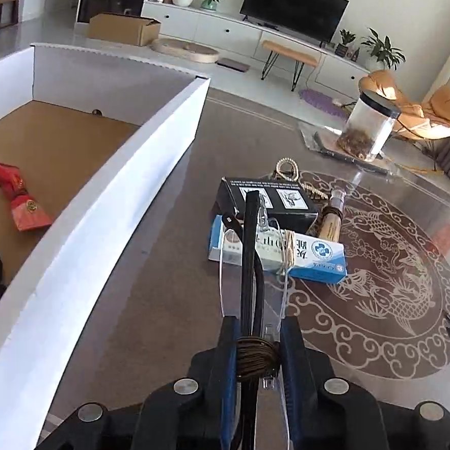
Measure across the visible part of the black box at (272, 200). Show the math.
True size ~ 11.6 cm
Edges: (219, 187), (318, 212)
Size in pixels = sqrt((318 - 219)**2 + (212 - 187)**2) = 102 px
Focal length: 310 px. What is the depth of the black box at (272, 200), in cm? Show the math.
Distance from the camera = focal length * true size / size in pixels = 310 * 11.6 / 102 = 35.3 cm
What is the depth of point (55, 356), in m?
0.170
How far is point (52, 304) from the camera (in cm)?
15.0
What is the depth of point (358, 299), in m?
0.333
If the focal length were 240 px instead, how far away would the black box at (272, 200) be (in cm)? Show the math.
Distance from the camera = focal length * true size / size in pixels = 240 * 11.6 / 102 = 27.3 cm
